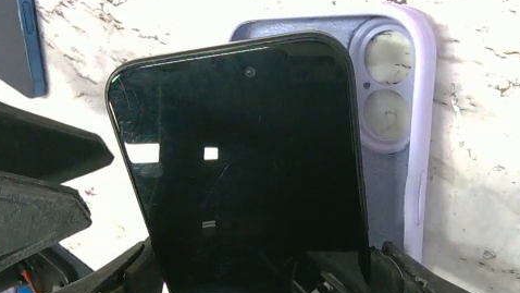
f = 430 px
<question>How far should the hand move laterally to line up with the phone at [236, 133]? Use mm.</question>
<answer>Approximately 9 mm left.</answer>
<question>Determine if the end effector, advanced 40 mm along its pointing direction, would still be short of the lilac case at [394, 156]. (yes/no)</question>
<answer>No</answer>
<question>In this wrist-cam shot, is the lilac case on the left or the right side of the fingers?</question>
<answer>Right, I think.</answer>
